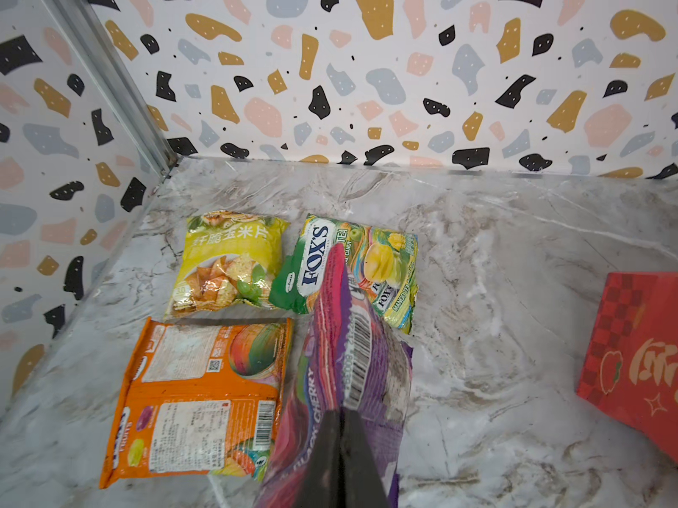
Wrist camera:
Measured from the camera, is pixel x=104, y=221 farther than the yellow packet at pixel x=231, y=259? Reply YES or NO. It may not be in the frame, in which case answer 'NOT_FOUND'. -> YES.
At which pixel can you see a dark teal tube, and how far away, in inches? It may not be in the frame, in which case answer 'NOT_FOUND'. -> NOT_FOUND
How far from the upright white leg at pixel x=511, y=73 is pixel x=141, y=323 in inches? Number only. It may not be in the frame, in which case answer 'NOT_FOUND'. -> NOT_FOUND
